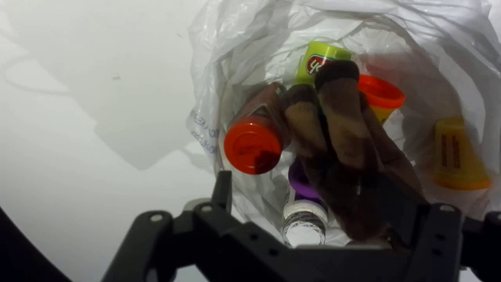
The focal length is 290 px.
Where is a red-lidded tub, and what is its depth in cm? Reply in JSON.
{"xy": [252, 146], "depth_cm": 21.1}
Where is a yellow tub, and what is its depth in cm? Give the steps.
Pixel: (454, 152)
Opposite edges: (455, 117), (462, 191)
Size in the image = sqrt((462 - 455)^2 + (191 - 117)^2) = 74 px
Actual size ≈ 6.6 cm
Distance = focal length * actual size / size in the image = 290 * 6.6 / 74 = 25.9 cm
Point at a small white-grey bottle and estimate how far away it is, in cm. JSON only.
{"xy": [305, 231], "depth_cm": 26.7}
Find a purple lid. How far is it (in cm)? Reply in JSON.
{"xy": [301, 185], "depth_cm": 26.9}
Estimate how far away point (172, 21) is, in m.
0.29
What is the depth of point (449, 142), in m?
0.25
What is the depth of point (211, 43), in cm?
21.4
